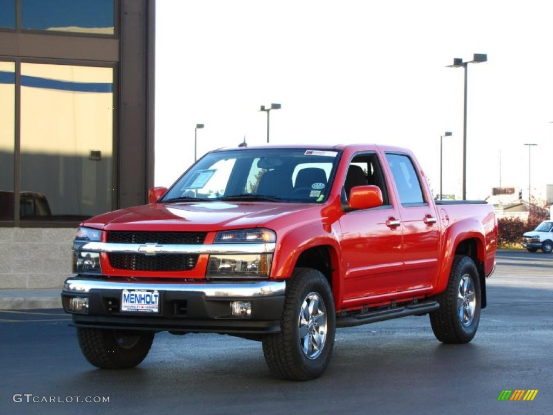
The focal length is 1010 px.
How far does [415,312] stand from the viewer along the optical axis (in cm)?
945

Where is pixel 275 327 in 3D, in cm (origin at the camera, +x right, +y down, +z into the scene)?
(-1, 86, 728)

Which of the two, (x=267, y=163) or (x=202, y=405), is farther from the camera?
(x=267, y=163)

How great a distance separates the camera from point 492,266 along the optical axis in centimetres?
1130

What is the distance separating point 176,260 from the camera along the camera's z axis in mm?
7414

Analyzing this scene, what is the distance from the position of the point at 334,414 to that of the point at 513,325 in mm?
6223

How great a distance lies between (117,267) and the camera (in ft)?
25.1

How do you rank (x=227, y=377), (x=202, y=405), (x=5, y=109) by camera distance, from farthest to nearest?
(x=5, y=109) > (x=227, y=377) > (x=202, y=405)

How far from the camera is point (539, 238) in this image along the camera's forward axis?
2026 inches

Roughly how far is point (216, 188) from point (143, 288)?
1.82 meters

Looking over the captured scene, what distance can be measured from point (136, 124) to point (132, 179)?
96 centimetres

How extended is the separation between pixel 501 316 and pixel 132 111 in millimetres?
7696

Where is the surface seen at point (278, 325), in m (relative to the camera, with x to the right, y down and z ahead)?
(0.01, 0.86, 7.32)

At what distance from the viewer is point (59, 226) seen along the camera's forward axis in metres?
17.2

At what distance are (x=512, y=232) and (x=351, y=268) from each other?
55.4m

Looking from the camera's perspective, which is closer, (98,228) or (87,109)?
(98,228)

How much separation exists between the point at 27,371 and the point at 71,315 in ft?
16.1

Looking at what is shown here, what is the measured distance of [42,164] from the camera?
17328 mm

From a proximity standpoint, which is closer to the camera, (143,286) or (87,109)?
(143,286)

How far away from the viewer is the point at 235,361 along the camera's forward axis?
8.84 metres

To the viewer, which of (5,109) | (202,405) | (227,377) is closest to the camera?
(202,405)

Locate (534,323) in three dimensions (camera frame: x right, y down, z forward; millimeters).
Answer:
(3145, 1416, 12258)

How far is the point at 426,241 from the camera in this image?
9.66 m
